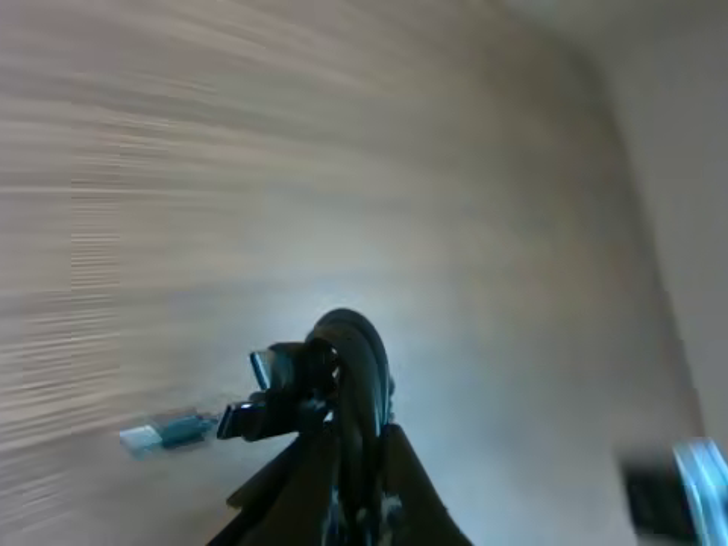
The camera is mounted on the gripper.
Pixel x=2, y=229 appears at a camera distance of 0.207 m.
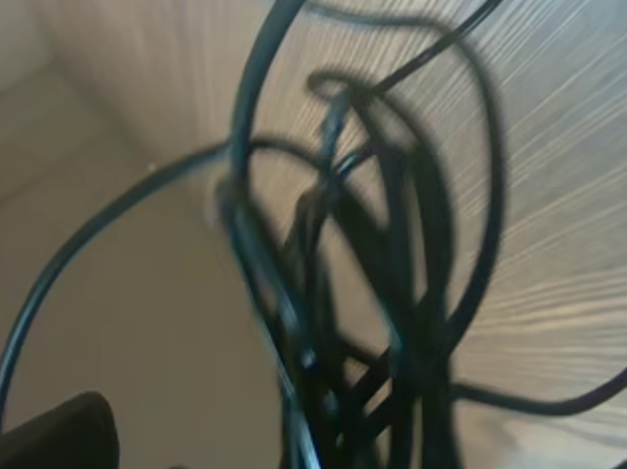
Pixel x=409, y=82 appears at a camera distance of 0.271 m.
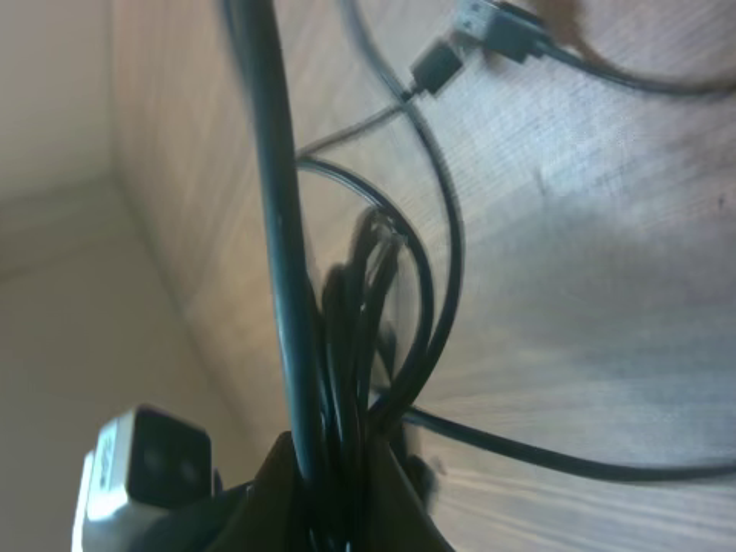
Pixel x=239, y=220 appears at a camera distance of 0.453 m.
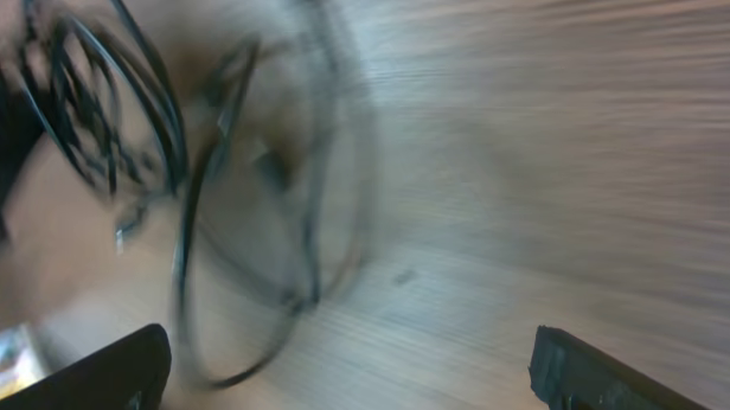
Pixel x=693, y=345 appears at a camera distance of 0.120 m.
